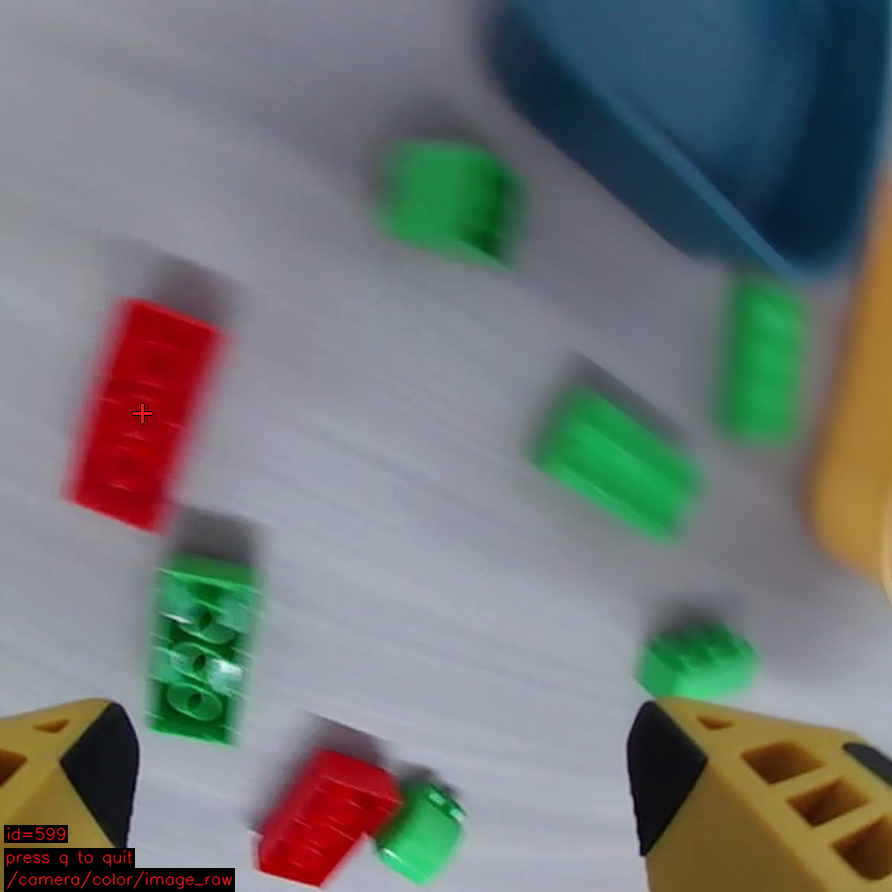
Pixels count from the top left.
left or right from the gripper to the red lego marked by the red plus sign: Left
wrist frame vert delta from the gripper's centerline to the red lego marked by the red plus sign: Up: 1.1 centimeters
